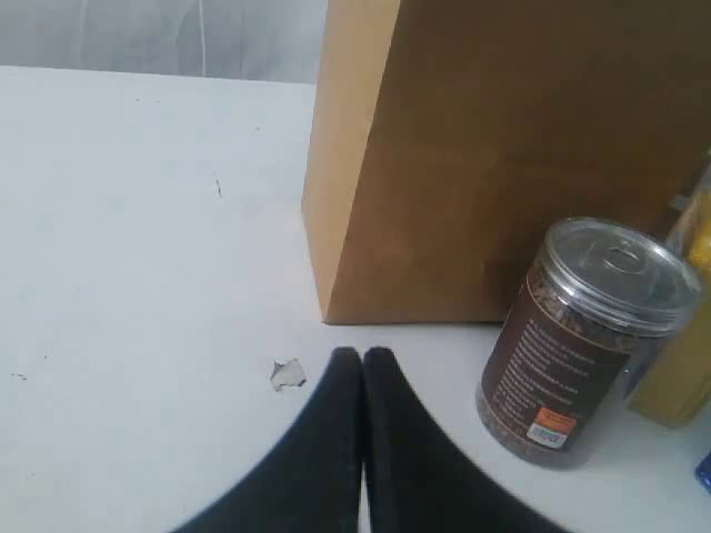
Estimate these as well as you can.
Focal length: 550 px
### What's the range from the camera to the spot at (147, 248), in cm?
39.7 centimetres

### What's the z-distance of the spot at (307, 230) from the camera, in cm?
44.4 centimetres

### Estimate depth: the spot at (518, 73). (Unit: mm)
265 millimetres

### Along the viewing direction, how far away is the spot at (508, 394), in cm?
29.8 centimetres

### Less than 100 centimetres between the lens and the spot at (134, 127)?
yes

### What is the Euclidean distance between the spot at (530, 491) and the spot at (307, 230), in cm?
24.5 centimetres

